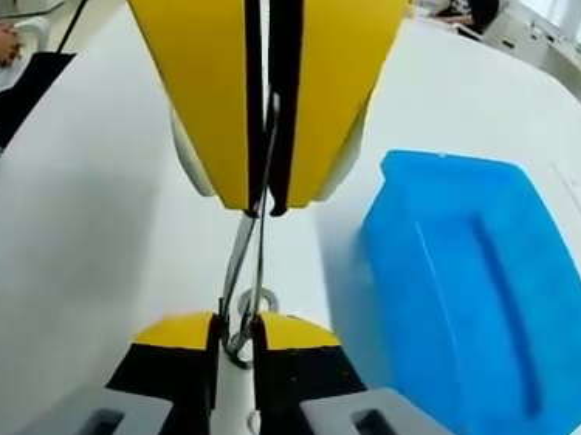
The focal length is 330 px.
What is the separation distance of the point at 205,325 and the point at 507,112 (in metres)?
0.47

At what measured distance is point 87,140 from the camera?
19.1 cm

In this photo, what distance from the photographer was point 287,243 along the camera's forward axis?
0.585 ft

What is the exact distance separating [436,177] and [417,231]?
0.191 ft

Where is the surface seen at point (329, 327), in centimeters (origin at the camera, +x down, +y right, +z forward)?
(5.4, 2.0, 15.3)

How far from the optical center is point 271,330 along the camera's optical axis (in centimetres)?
9.4

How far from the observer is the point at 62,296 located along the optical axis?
127 mm

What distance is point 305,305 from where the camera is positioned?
158mm

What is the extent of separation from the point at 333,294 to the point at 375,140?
144 millimetres

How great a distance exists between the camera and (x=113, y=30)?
305 millimetres

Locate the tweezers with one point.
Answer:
(253,229)

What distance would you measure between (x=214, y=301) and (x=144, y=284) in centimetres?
3.5

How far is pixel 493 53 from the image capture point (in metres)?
0.60

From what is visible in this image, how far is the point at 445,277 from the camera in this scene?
182mm

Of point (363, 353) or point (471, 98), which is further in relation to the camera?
point (471, 98)

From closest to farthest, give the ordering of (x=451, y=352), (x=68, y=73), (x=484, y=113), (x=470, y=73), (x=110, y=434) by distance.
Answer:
(x=110, y=434), (x=451, y=352), (x=68, y=73), (x=484, y=113), (x=470, y=73)

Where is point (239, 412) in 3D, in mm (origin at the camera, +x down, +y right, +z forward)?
(83, -18, 120)

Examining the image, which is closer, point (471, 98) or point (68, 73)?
point (68, 73)
